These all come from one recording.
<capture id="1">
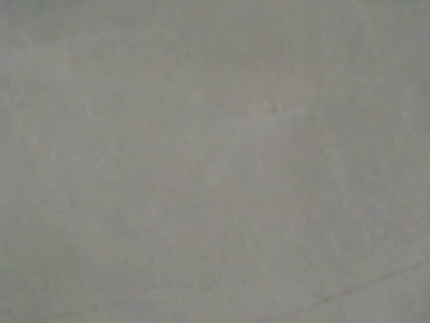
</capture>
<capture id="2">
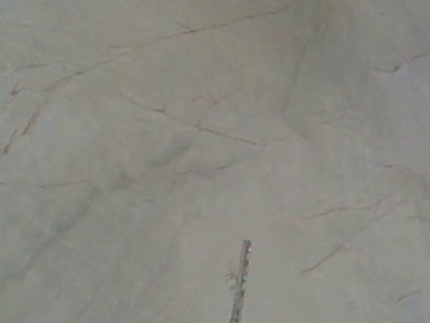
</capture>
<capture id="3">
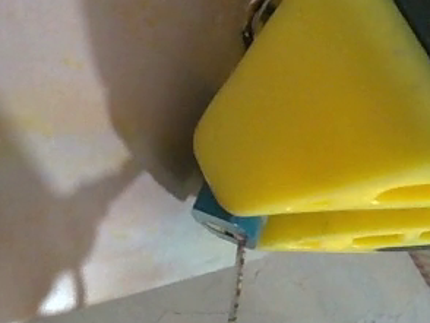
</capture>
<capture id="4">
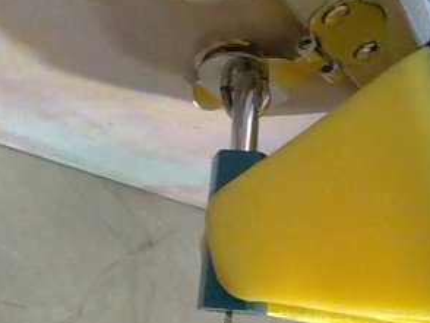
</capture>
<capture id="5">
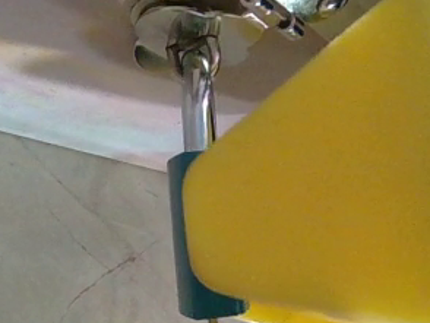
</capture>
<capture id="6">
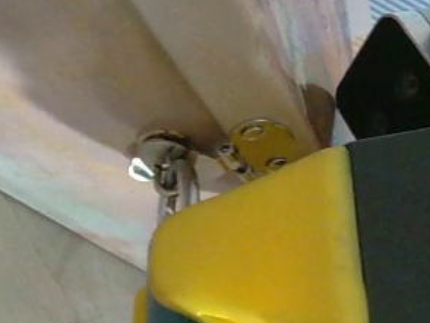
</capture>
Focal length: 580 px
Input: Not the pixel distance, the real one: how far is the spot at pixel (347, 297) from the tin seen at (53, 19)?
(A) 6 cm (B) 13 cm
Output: (A) 6 cm
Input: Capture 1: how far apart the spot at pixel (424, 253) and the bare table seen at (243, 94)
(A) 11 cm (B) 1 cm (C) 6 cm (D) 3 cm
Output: (A) 11 cm
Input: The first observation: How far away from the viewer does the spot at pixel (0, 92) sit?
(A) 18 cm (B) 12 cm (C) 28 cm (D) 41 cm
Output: (A) 18 cm
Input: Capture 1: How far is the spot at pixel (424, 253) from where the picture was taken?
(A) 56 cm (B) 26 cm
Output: (B) 26 cm
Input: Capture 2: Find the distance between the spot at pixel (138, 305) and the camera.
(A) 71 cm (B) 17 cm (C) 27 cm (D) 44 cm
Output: (B) 17 cm
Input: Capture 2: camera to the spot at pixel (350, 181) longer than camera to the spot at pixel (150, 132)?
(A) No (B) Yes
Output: (B) Yes
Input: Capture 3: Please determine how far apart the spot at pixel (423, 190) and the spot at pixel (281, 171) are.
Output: 2 cm
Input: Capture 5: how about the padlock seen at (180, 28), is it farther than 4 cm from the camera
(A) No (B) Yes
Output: (B) Yes
